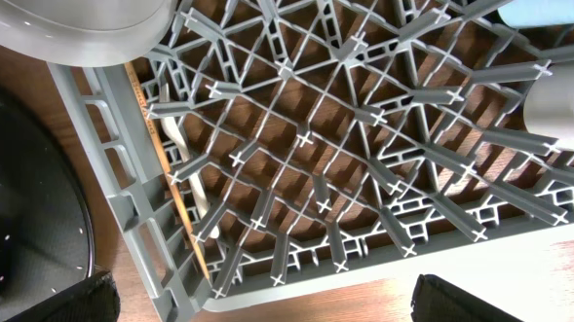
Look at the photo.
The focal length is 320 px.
Say how far the tool tip is from the grey rack at 183,293. [inches] 9.5 inches
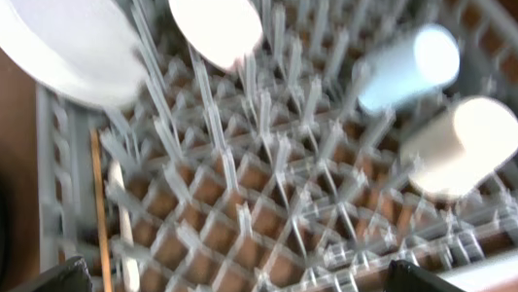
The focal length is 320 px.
Say how far the tool tip is from the grey rack at 276,208. [inches] 9.9 inches
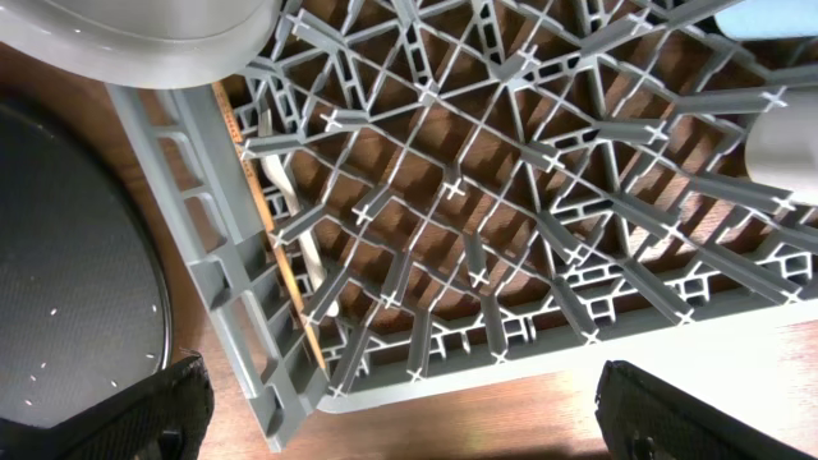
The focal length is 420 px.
Say how far the tool tip is from the grey rack at 589,275. [inches] 10.0 inches
